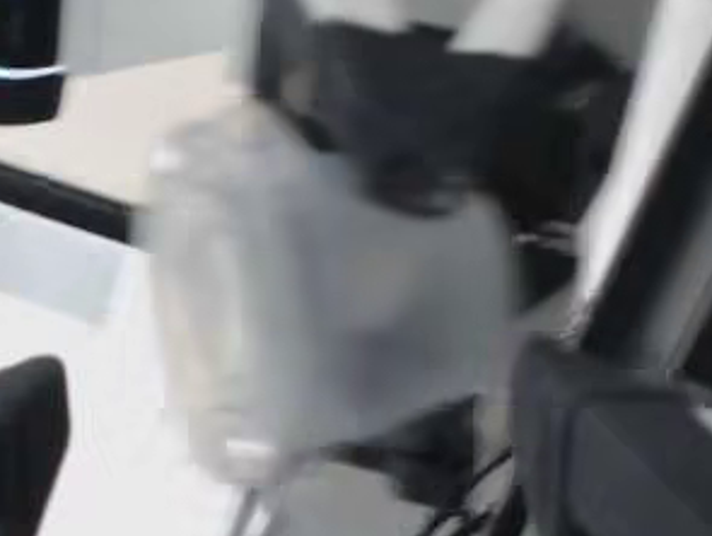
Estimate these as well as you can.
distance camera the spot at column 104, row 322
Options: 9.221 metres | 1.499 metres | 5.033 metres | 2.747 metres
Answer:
5.033 metres
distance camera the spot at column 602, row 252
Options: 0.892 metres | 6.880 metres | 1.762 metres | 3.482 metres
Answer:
0.892 metres
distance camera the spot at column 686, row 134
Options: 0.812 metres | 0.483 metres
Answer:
0.812 metres
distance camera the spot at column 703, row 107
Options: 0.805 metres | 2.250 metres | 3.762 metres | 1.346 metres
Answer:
0.805 metres
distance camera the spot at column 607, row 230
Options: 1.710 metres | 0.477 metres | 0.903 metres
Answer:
0.903 metres
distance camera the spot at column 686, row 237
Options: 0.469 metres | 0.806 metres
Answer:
0.806 metres
